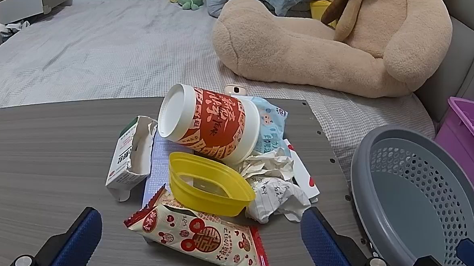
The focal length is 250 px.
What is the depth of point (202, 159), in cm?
22.9
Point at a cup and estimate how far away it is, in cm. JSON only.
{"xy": [219, 125], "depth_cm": 21.6}
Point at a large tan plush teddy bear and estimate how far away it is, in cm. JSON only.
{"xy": [397, 42], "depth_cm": 39.3}
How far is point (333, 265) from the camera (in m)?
0.075
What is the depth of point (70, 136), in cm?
31.2
